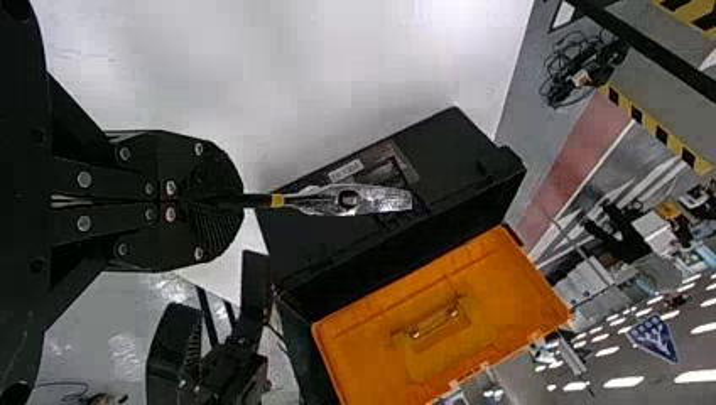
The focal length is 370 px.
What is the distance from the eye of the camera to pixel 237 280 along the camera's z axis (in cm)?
66.4

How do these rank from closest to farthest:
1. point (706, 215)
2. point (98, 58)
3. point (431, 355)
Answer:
point (98, 58)
point (431, 355)
point (706, 215)

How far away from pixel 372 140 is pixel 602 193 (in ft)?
17.112

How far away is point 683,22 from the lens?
1816 mm

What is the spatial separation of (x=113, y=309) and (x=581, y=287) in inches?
282.99

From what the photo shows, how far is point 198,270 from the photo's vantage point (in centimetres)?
57.8

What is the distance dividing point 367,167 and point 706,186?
27.929 ft

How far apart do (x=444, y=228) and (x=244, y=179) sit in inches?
13.16

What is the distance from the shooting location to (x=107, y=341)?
2153 millimetres

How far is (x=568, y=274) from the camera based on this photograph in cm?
680.6

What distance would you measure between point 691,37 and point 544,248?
4.434 metres

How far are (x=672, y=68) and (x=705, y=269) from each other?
751.7 cm

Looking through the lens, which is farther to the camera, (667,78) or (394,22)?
(667,78)

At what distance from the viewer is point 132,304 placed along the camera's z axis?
196.9cm

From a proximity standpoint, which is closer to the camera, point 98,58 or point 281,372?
point 98,58

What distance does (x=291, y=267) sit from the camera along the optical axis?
0.434m

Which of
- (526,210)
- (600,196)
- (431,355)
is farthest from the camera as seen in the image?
(600,196)

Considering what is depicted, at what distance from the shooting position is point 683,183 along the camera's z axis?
21.141 feet

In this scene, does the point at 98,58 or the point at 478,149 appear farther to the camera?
the point at 478,149

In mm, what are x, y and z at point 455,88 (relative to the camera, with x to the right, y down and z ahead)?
(136, -158, 513)

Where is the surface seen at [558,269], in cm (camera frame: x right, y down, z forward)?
(384.6, 131.9, 700.6)

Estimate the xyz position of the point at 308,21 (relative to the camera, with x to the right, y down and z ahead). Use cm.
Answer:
(-4.6, -16.7, 33.7)

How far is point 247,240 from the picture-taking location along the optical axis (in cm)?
57.2
